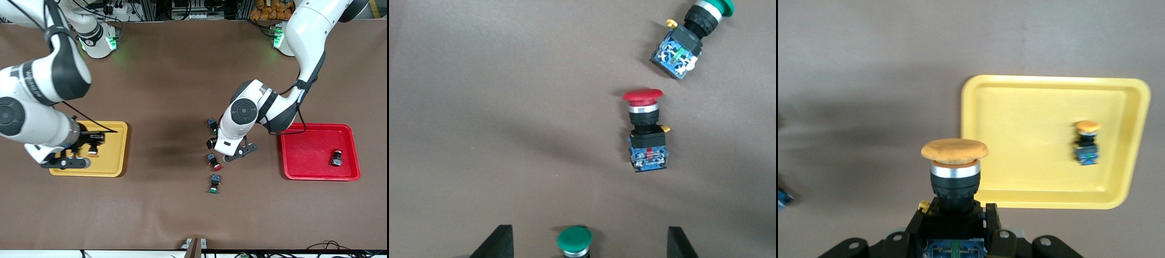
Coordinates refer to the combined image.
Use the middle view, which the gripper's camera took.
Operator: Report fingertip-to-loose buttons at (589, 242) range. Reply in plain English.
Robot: The gap from the gripper tips to the loose buttons at (589, 242) is around 126 millimeters.
